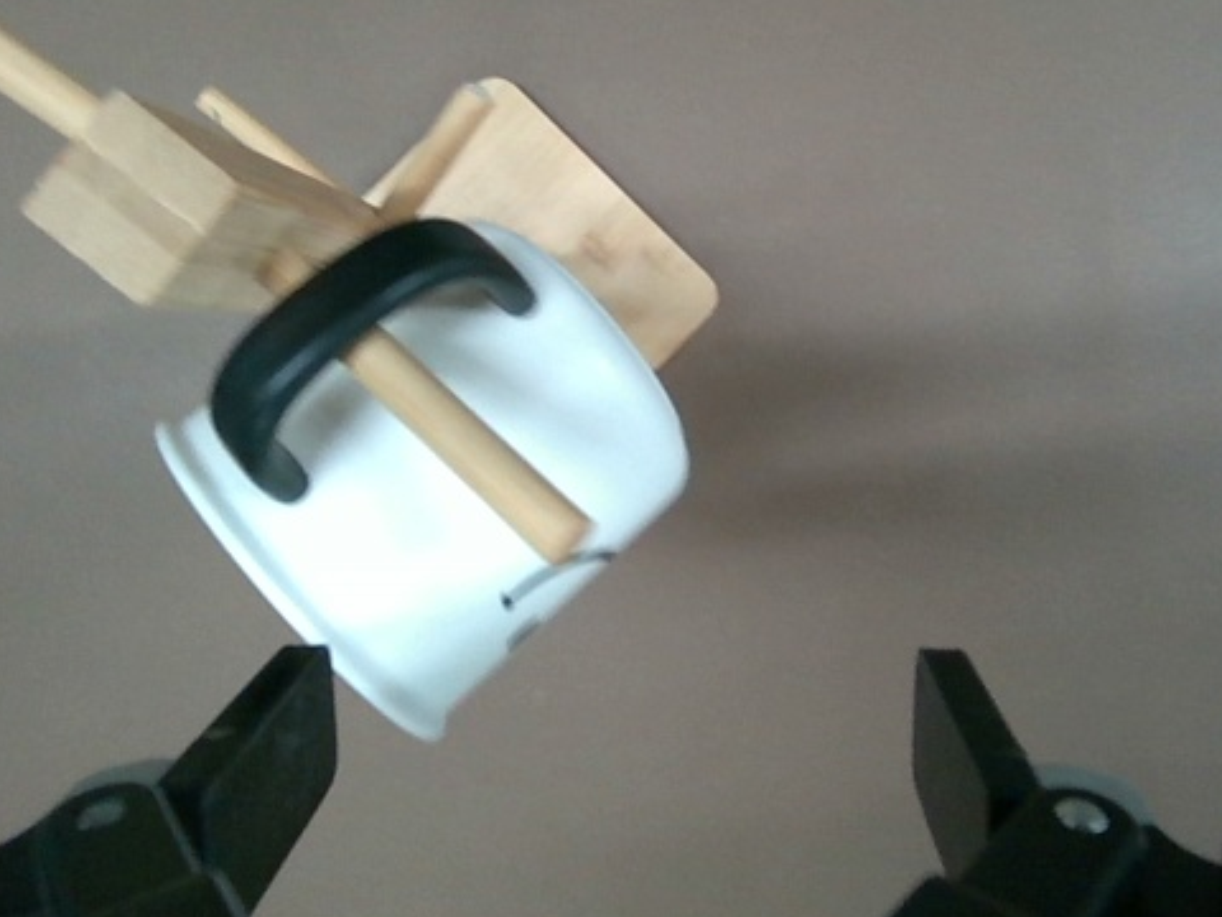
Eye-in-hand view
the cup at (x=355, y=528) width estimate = 9.0 cm
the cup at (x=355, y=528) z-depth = 19.9 cm
